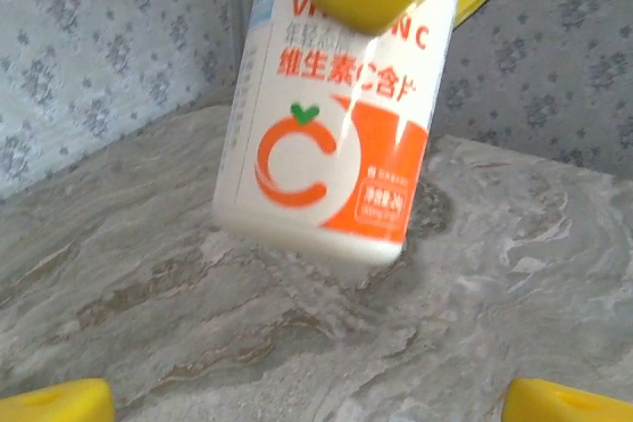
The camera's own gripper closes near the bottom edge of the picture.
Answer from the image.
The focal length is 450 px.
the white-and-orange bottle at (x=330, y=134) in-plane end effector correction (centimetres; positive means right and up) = [+0.4, +5.3]
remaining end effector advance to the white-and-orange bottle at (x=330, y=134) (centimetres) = 1.3
